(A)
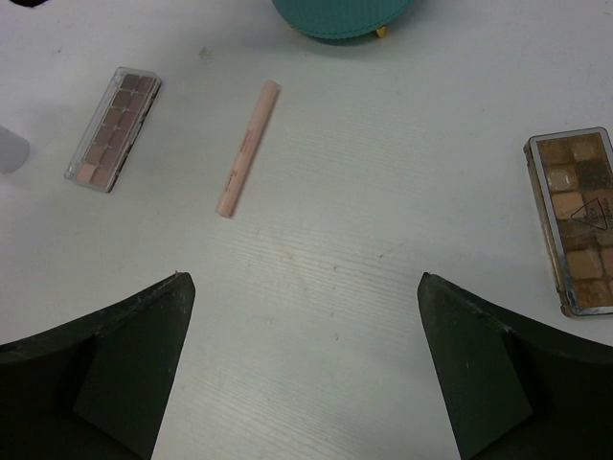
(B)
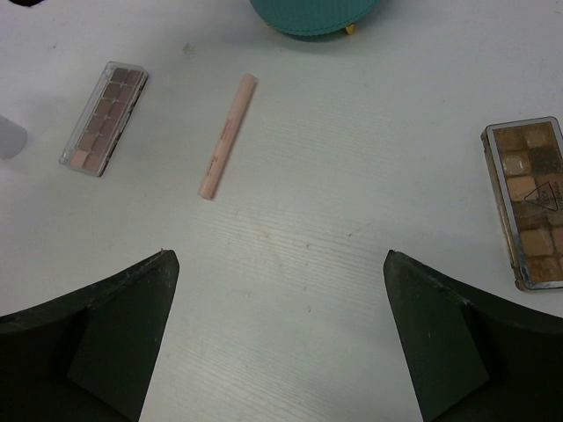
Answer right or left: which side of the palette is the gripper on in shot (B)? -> right
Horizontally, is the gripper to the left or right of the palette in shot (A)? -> right
